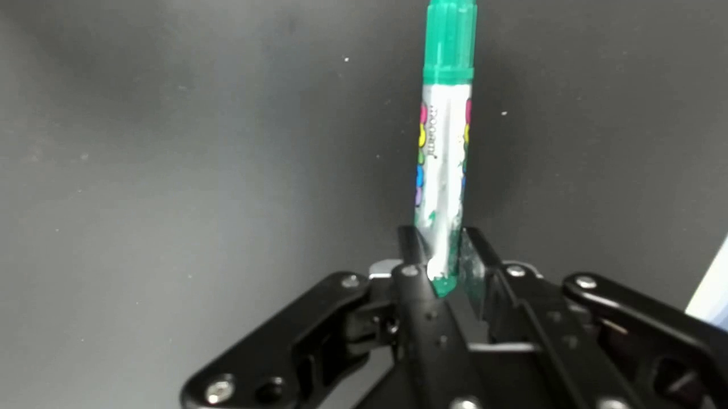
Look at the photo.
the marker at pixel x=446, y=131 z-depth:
15.0 cm.
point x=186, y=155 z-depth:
17.7 cm.
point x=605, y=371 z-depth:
7.8 cm.
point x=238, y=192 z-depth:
18.4 cm.
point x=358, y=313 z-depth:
11.7 cm.
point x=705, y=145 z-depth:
18.6 cm.
